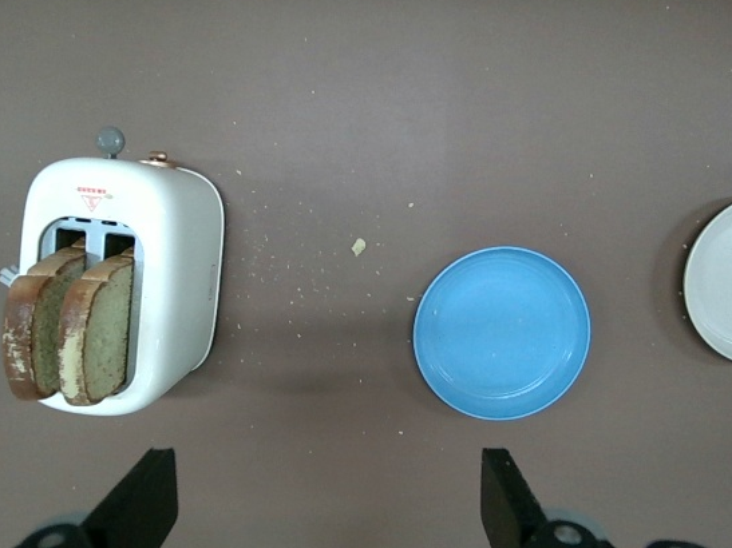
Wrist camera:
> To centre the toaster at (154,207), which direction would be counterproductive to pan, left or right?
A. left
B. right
B. right
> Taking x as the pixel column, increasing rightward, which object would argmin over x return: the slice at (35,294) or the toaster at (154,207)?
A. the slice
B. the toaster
A. the slice
